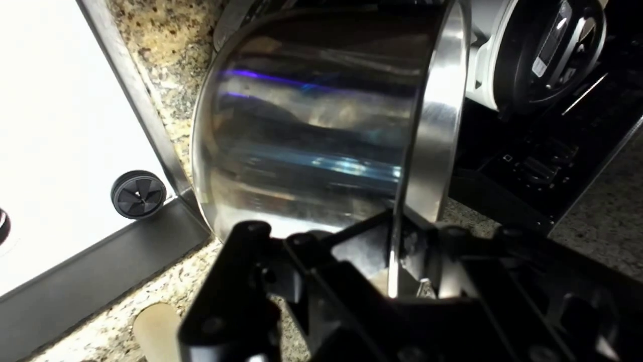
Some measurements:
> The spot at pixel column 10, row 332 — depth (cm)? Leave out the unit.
51.2
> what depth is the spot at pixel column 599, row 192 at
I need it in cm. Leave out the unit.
72.0
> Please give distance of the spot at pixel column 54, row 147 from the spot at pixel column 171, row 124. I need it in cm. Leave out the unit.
20.2
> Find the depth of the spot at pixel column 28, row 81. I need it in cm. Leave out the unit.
47.1
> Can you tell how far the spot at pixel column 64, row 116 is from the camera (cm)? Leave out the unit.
51.4
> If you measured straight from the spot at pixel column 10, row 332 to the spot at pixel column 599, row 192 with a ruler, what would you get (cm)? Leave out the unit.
101.2
